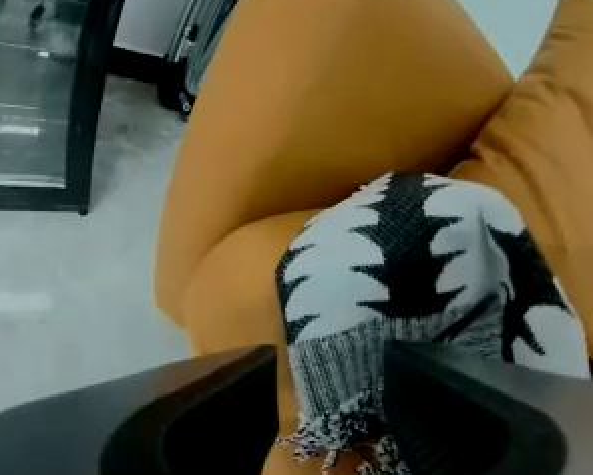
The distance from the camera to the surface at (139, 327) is 45.8 cm.
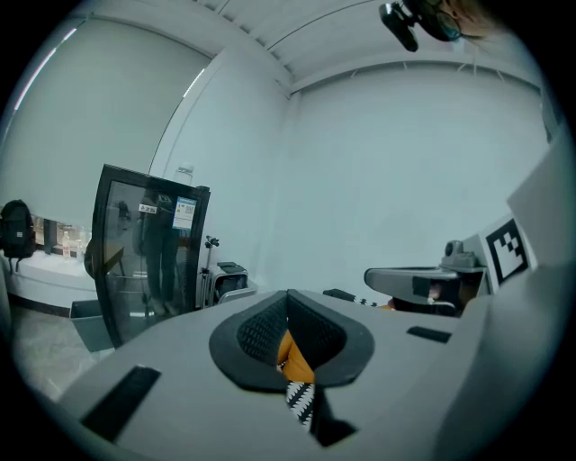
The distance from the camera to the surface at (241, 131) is 106.6 cm.
